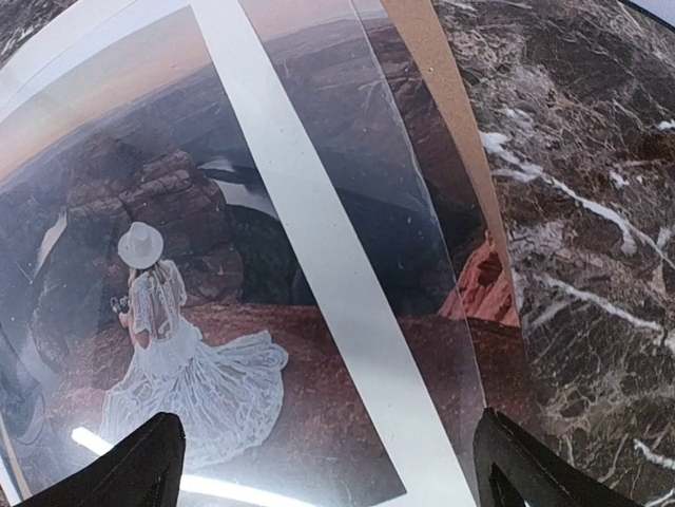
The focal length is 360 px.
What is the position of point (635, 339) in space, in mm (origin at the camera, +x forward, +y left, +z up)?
(129, -150, -42)

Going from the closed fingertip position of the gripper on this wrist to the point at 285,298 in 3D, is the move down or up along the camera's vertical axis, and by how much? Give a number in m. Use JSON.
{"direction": "up", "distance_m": 0.034}

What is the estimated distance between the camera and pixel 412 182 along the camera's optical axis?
144 mm

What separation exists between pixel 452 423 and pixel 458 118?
131 millimetres

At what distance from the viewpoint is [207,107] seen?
0.155m

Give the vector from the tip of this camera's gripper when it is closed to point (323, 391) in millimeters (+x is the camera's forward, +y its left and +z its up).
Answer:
(45, 2, -3)

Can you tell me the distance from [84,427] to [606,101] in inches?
12.86

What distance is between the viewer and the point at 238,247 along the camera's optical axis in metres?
0.147

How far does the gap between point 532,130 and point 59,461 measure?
0.308 metres

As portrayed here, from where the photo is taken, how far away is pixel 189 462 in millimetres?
140

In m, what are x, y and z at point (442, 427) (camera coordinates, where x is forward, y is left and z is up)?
(0.132, -0.047, -0.071)

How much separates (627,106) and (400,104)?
0.134 metres

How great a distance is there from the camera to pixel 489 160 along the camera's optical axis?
0.144m

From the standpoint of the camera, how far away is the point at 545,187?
14.1 centimetres

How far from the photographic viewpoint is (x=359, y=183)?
0.478 feet

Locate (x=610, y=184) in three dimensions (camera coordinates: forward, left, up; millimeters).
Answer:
(138, -138, 34)

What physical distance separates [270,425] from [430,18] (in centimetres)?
20.7

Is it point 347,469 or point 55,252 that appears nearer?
point 347,469

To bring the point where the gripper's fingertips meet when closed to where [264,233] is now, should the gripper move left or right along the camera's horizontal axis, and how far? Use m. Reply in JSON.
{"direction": "left", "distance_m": 0.026}

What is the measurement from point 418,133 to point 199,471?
180 mm

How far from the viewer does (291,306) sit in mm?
143

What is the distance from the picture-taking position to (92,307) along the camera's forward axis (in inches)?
5.95

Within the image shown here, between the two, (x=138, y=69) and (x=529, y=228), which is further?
(x=138, y=69)

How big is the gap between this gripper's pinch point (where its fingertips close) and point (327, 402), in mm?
45
